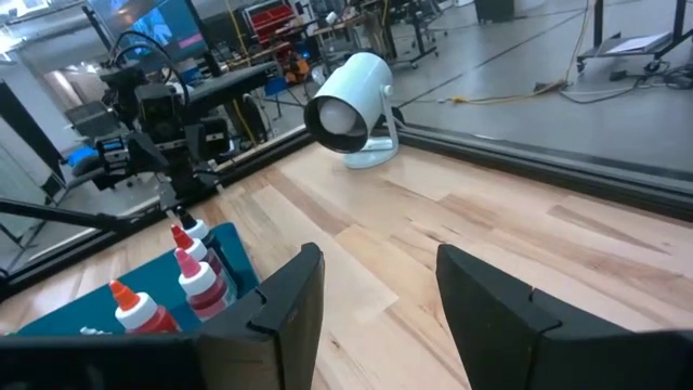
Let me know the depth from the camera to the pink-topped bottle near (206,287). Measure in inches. 11.5 inches
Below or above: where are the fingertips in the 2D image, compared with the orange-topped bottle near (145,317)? Above
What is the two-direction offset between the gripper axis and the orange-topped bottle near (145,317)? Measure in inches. Left: 6.8 inches, down: 5.2 inches
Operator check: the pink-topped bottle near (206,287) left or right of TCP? Left
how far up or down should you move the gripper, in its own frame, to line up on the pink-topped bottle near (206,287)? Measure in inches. Down: 4.7 inches
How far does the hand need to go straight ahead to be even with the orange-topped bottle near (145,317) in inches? 5.1 inches
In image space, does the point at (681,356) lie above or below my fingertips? Below
